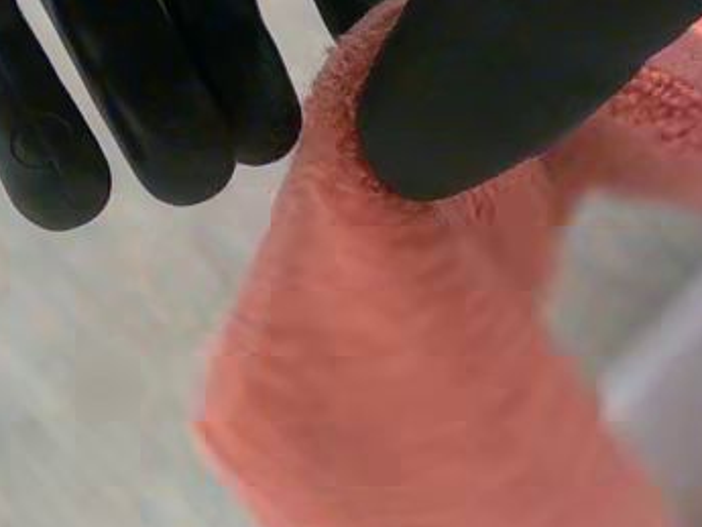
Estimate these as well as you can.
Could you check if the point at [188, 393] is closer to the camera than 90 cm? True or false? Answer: true
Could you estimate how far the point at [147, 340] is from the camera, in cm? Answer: 57.7 cm.
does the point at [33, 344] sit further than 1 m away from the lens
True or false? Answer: false
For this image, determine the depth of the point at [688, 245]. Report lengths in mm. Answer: Maybe 648 mm.
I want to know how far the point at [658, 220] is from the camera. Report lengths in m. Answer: Around 0.644 m.
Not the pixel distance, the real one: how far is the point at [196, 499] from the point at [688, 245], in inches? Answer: Roughly 16.6 in in a straight line.
